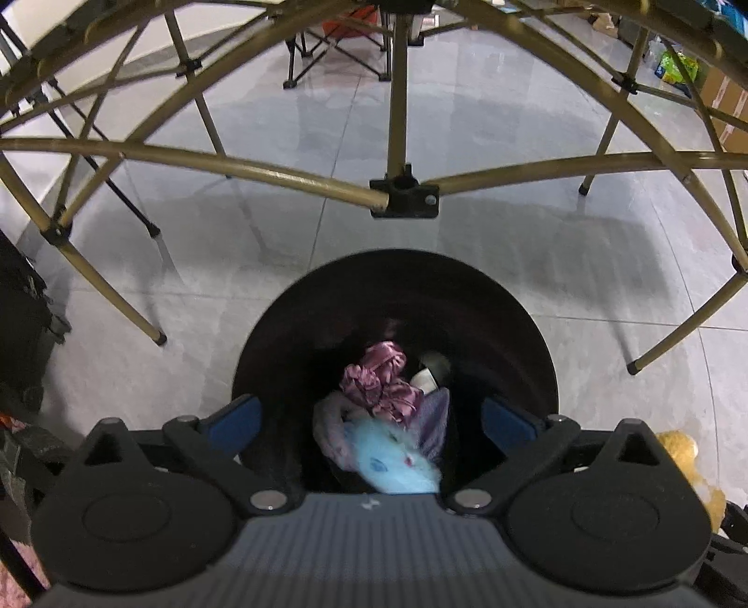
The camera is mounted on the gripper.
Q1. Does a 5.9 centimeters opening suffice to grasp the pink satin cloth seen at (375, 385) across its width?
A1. No

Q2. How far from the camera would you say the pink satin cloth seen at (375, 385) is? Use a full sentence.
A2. Relative to the camera, the pink satin cloth seen at (375, 385) sits at a depth of 0.389 meters.

